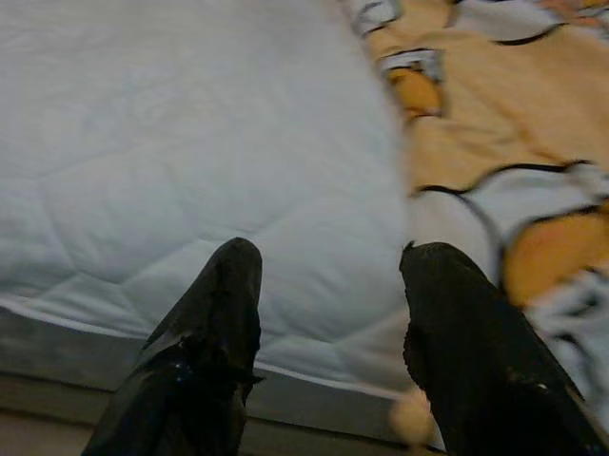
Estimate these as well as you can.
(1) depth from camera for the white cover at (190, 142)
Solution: 357 mm.
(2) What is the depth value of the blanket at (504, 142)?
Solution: Estimated at 321 mm.
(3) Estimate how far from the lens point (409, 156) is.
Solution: Depth: 341 mm.
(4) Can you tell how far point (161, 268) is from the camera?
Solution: Roughly 311 mm from the viewpoint.
